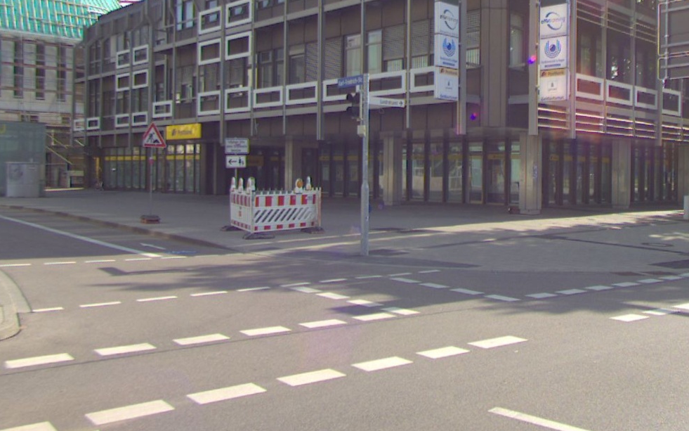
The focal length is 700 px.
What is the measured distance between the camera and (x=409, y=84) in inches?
976

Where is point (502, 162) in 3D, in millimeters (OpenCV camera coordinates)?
(8196, -2645, 35374)

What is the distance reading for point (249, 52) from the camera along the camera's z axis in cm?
3241

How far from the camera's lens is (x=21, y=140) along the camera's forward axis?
4101cm

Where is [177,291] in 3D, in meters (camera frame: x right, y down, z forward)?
(-2.26, 0.99, 9.88)

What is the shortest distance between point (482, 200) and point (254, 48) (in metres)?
12.6

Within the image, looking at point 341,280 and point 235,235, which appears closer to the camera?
point 341,280

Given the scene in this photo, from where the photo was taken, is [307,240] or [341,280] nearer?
[341,280]

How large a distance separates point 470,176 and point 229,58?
13.5 m

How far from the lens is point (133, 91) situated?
1977 inches

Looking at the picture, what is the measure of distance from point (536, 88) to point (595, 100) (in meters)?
4.14

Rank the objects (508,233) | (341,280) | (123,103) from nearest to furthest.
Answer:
(341,280) → (508,233) → (123,103)

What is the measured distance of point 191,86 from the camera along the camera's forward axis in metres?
38.6

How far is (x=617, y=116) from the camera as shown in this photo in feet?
87.5

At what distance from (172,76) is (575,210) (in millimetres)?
22335

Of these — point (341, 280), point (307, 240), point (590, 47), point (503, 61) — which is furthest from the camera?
point (590, 47)

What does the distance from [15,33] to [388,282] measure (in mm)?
60672

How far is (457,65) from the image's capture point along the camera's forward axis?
74.5ft

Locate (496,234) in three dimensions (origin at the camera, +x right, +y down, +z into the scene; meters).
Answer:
(3.95, 0.48, 17.90)

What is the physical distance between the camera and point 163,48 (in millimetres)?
38747

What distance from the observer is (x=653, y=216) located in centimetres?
2514

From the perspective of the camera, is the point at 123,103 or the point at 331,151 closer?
the point at 331,151

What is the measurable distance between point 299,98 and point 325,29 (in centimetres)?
316
